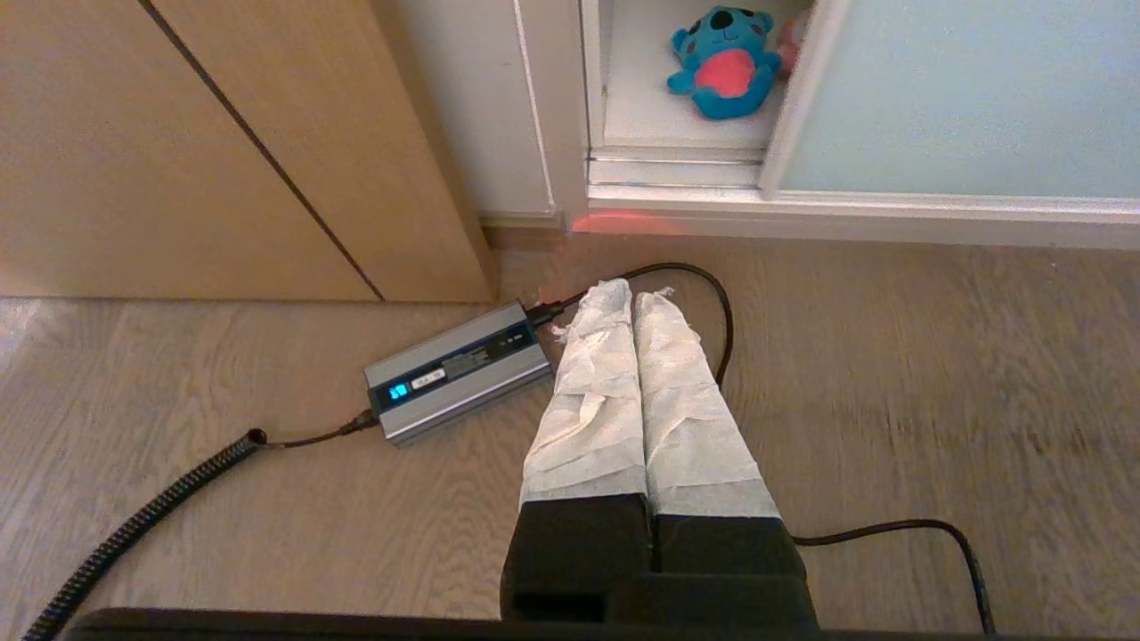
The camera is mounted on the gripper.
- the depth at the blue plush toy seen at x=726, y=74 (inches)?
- Approximately 31.1 inches.
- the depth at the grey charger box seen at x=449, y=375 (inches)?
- Approximately 29.4 inches.
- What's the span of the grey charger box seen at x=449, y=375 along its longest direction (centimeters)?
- Approximately 22.6 centimeters.
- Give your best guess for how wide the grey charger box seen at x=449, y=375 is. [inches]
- About 4.3 inches.
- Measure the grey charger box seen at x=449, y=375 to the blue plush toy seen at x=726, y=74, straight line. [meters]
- I'd say 0.551 meters.
